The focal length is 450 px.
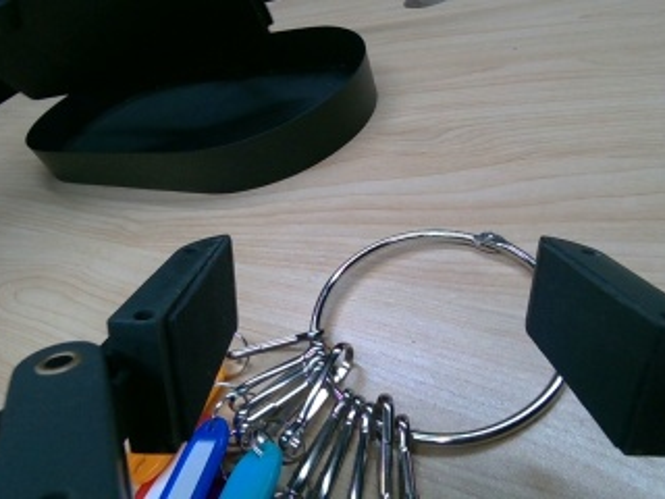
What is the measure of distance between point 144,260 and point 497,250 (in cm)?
17.5

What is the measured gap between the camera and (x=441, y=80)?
0.283m

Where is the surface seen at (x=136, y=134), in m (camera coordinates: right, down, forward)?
(-0.161, -0.095, 0.374)

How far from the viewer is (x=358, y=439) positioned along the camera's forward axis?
0.441ft

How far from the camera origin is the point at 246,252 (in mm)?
217

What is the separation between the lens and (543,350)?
0.310 feet

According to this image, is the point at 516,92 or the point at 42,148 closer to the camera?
the point at 516,92

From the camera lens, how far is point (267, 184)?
0.254 meters

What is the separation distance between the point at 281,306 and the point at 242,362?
2.8 cm

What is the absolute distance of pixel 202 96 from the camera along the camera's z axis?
1.261ft

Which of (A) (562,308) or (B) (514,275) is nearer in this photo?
(A) (562,308)

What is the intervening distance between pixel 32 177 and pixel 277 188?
9.75 inches

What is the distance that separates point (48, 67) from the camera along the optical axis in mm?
304

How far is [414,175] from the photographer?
0.221m

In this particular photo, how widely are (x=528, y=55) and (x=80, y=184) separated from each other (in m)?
0.319

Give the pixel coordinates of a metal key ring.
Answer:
(427,244)

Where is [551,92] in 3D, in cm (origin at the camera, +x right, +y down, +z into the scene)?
(11.7, -8.4, 23.7)

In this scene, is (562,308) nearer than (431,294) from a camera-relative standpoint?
Yes
